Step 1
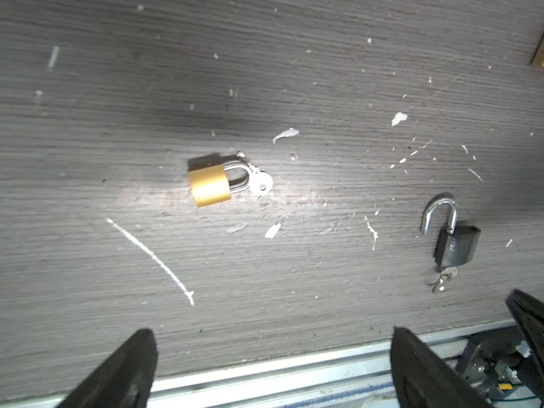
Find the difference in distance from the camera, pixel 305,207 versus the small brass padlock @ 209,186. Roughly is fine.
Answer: 35 millimetres
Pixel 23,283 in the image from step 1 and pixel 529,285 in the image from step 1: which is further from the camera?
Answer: pixel 529,285 in the image from step 1
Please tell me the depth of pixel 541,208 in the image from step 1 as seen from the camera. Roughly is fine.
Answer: 247 millimetres
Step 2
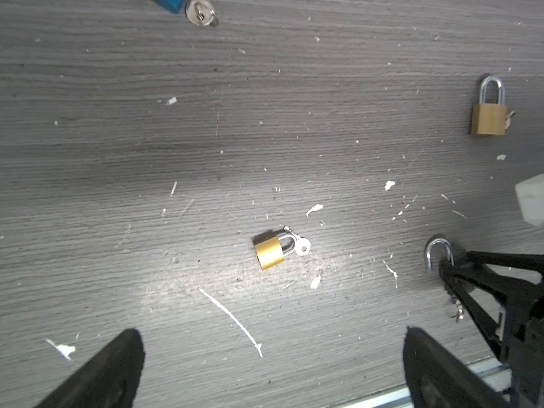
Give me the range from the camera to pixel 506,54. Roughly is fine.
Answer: 261 millimetres
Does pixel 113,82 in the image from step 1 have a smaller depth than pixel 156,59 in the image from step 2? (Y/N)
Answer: Y
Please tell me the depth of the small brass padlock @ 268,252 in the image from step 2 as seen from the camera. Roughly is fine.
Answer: 210 millimetres
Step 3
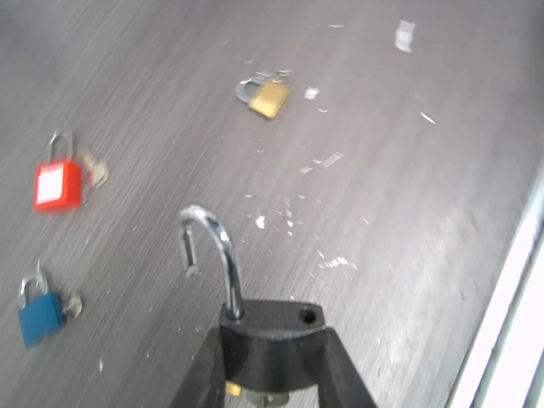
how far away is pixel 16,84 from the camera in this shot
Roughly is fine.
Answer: 347 millimetres
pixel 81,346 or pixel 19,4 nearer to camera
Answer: pixel 81,346
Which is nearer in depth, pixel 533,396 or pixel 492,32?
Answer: pixel 533,396
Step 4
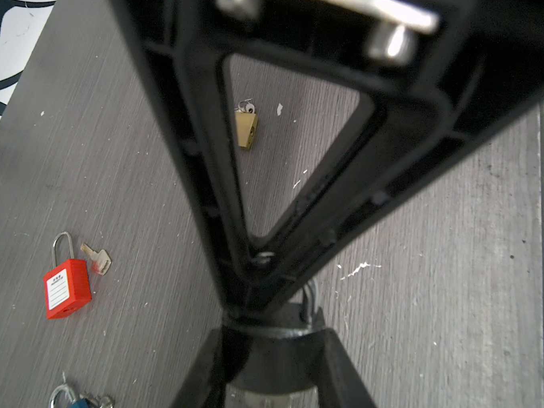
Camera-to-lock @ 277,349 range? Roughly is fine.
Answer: 82 millimetres
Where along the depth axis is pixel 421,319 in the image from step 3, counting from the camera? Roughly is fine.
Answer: 224 millimetres
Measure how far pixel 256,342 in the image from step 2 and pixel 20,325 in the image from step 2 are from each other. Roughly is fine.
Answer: 165 millimetres
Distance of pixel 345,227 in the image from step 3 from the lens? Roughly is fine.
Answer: 247 millimetres
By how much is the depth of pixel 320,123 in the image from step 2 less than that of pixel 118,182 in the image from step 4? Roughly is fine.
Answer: 104 millimetres
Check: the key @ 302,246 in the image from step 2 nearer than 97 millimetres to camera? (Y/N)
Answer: N
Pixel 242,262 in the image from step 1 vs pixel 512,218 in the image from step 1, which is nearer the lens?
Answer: pixel 242,262 in the image from step 1
